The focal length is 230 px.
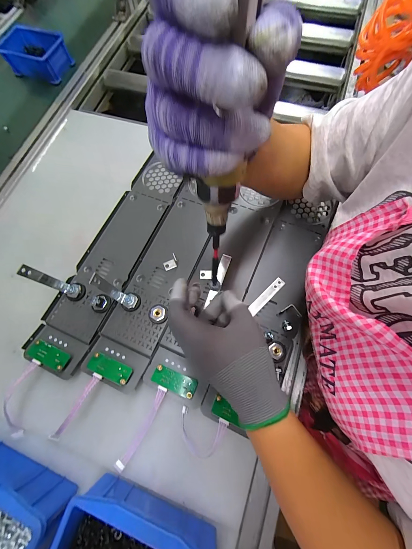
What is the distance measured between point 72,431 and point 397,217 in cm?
45.9

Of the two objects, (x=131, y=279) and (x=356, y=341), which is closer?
(x=356, y=341)

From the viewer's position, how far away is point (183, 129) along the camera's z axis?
13.1 centimetres

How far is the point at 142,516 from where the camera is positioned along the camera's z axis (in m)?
0.243

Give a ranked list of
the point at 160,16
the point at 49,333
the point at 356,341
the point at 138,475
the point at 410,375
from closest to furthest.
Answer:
the point at 160,16, the point at 410,375, the point at 356,341, the point at 138,475, the point at 49,333

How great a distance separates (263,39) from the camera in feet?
0.336

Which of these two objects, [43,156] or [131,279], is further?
[43,156]

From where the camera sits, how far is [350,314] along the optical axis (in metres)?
0.186

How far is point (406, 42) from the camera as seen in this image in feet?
0.940

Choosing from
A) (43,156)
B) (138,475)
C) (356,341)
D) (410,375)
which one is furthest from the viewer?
(43,156)

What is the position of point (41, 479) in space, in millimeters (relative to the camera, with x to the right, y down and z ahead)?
(-211, 262, 289)

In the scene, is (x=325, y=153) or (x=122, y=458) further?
(x=122, y=458)

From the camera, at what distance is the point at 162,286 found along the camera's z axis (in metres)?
0.382

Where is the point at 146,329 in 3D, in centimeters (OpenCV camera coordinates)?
(-9.3, 8.6, 35.5)

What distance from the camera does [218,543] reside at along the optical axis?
289mm

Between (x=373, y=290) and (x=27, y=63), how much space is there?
774 millimetres

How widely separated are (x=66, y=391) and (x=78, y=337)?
3.09 inches

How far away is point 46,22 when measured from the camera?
67.1 centimetres

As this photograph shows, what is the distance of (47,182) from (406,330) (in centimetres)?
59.7

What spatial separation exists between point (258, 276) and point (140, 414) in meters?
0.281

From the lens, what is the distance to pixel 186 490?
29.8 cm

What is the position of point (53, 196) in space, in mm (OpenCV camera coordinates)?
(-304, -156, 451)

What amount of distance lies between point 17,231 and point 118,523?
460mm
